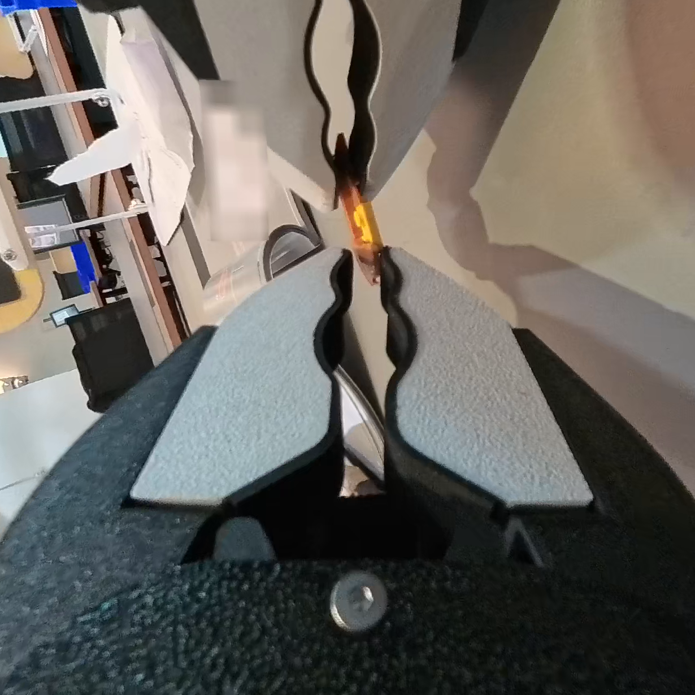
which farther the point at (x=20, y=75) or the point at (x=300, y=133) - The point at (x=20, y=75).
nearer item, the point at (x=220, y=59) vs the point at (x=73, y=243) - The point at (x=220, y=59).
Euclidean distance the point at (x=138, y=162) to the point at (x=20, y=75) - 159 centimetres.
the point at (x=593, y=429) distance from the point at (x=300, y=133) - 10 centimetres.
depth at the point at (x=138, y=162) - 53 centimetres.
